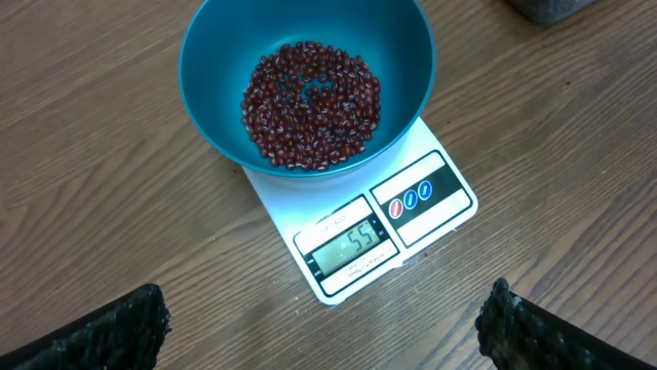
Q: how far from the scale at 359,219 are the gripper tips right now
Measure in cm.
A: 17.4 cm.
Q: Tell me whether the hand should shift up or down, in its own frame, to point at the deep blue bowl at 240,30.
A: Up.
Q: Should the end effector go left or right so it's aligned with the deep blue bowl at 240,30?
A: Left.
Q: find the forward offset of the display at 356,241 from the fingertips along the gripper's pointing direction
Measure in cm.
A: 14.8 cm.
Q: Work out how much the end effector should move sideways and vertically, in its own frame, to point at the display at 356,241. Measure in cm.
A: Right: 2.2 cm; down: 8.4 cm.
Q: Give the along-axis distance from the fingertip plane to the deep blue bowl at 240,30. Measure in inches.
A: 8.5 in.
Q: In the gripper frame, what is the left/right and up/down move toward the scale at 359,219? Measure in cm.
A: Right: 2.4 cm; down: 7.0 cm.
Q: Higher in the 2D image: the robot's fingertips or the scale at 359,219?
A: The scale at 359,219.
